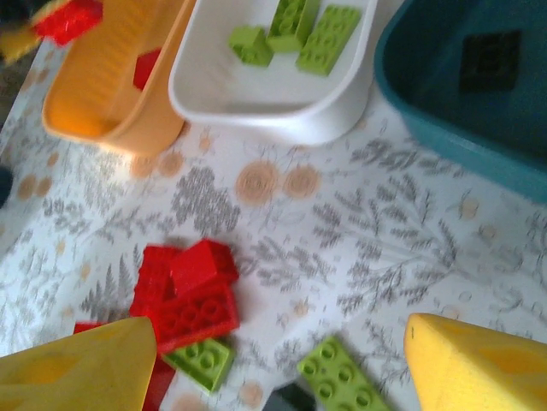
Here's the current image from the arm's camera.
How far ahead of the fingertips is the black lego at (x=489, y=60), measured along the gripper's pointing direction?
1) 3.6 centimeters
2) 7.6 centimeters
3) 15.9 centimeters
3
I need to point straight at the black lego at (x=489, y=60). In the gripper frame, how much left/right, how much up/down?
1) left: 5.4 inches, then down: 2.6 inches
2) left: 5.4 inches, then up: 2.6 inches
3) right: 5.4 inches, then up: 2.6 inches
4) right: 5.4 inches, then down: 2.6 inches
3
